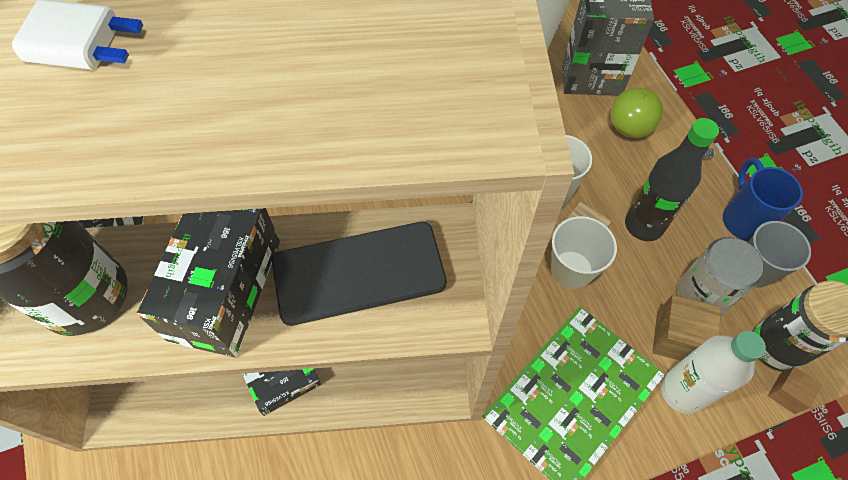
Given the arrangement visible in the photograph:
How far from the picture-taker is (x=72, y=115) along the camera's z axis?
32.9 cm

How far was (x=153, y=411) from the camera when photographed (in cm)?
80.9

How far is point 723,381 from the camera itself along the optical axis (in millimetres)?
702

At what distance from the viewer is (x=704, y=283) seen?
81.9 cm

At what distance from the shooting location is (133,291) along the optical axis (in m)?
0.584

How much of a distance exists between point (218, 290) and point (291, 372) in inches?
12.64

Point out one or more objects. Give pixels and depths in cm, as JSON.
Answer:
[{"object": "box", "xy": [211, 279], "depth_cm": 51.2}, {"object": "can", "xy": [723, 273], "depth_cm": 79.4}]

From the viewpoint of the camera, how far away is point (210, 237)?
53.0 cm

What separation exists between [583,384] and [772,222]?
340 millimetres

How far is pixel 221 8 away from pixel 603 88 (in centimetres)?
80.9

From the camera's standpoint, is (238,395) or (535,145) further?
(238,395)

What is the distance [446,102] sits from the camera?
0.333 m

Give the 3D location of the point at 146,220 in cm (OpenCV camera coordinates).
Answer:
(-36.4, -2.6, 83.4)

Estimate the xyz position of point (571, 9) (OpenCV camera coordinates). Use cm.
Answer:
(26.9, -42.0, 115.9)

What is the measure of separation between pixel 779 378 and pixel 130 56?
0.843 m

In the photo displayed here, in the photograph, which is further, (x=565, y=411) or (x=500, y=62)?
(x=565, y=411)

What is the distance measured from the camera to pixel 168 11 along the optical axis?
0.363 meters

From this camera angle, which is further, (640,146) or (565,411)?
(640,146)
